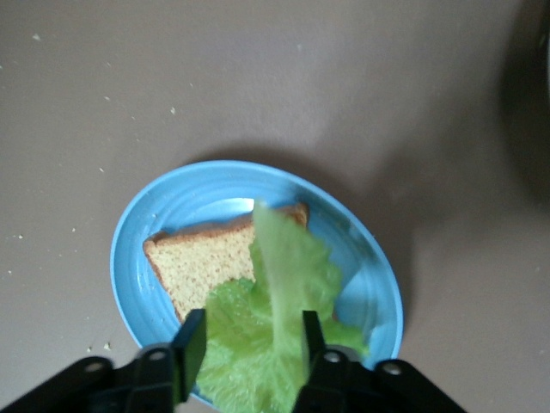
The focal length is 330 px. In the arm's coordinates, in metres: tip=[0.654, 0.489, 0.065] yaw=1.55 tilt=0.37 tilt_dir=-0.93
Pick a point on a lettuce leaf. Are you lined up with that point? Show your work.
Lettuce leaf: at (251, 373)
Spot straight below the gripper: (266, 307)
Error right in the picture ≈ -0.004 m
Error up in the picture ≈ -0.031 m
Picture right, in the arm's axes = (cos(yaw), sin(yaw)) = (cos(1.55), sin(1.55)) = (0.021, 1.000)
Picture up, in the arm's axes = (-sin(yaw), cos(yaw)) = (-1.000, 0.021)
Move = error right * picture right + error up * picture up = -0.004 * (0.021, 1.000) + (-0.031) * (-1.000, 0.021) = (0.031, -0.005) m
Goal = tip + move = (0.654, 0.489) + (0.031, -0.005) = (0.685, 0.484) m
Distance to move = sqrt(0.031^2 + (-0.005)^2) = 0.031 m
Lined up (within 0.02 m)? 0.031 >= 0.02, so no
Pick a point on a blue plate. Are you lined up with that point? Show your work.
Blue plate: at (209, 191)
Spot straight below the gripper: (266, 307)
Error right in the picture ≈ -0.048 m
Error up in the picture ≈ 0.052 m
Picture right, in the arm's axes = (cos(yaw), sin(yaw)) = (cos(1.55), sin(1.55)) = (0.021, 1.000)
Picture up, in the arm's axes = (-sin(yaw), cos(yaw)) = (-1.000, 0.021)
Move = error right * picture right + error up * picture up = -0.048 * (0.021, 1.000) + 0.052 * (-1.000, 0.021) = (-0.053, -0.047) m
Goal = tip + move = (0.654, 0.489) + (-0.053, -0.047) = (0.601, 0.442) m
Distance to move = sqrt((-0.053)^2 + (-0.047)^2) = 0.071 m
Lined up (within 0.02 m)? 0.071 >= 0.02, so no
